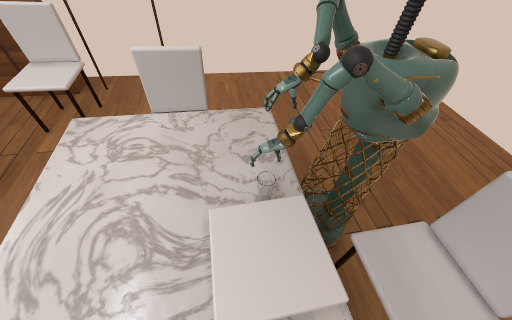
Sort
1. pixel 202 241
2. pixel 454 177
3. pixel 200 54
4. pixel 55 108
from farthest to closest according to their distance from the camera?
1. pixel 55 108
2. pixel 454 177
3. pixel 200 54
4. pixel 202 241

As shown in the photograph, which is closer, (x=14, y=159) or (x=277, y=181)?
(x=277, y=181)

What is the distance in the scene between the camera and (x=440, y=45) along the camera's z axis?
0.690m

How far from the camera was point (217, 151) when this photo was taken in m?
0.987

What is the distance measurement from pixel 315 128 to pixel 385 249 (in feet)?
4.977

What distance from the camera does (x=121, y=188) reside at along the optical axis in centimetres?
82.7

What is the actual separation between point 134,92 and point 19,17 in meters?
1.009

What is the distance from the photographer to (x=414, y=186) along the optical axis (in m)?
1.911

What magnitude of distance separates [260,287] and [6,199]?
6.736 feet

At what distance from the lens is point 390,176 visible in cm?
197.0

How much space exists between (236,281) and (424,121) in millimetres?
811

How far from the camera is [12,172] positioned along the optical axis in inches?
68.28

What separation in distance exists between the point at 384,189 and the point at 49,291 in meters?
2.076

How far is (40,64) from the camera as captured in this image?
194.6 cm

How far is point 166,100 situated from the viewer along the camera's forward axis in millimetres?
1536

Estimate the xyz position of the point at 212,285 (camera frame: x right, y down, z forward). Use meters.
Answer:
(-0.113, 0.327, 0.578)

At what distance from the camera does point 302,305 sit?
54.7cm

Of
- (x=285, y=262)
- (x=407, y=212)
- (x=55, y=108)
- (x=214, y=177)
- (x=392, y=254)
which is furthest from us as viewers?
(x=55, y=108)

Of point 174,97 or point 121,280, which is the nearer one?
point 121,280

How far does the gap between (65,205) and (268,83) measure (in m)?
2.582

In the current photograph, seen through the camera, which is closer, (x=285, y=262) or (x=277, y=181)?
(x=285, y=262)

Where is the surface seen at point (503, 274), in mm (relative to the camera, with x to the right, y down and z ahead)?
(937, 433, 839)

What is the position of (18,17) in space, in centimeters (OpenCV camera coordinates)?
(-183.2, -109.9, 171.1)
